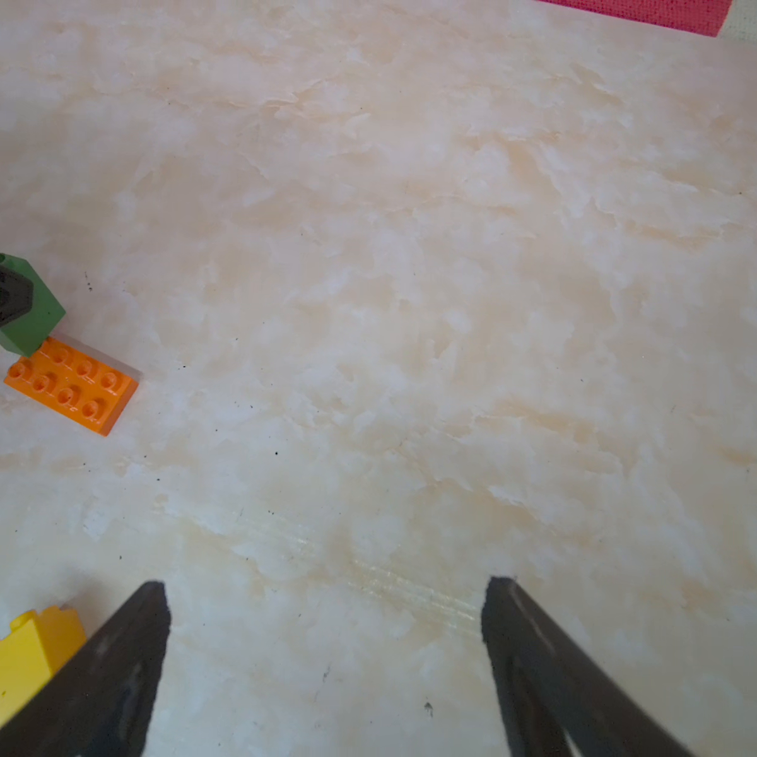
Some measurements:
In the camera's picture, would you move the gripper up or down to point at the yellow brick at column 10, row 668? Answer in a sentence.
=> Shift down, then it points at the yellow brick at column 10, row 668.
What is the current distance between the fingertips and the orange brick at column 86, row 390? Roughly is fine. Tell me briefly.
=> About 19 cm from the orange brick at column 86, row 390.
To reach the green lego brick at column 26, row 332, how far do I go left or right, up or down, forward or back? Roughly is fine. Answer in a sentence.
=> The move is 16 cm left, 0 cm up and 14 cm forward.
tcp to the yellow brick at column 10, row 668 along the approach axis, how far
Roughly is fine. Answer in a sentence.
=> I'd say 3 cm.
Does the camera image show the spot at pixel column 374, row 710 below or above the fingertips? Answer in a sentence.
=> In the camera image, the spot at pixel column 374, row 710 is below the fingertips.
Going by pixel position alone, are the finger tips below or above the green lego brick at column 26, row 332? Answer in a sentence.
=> The finger tips appear below the green lego brick at column 26, row 332 in the image.
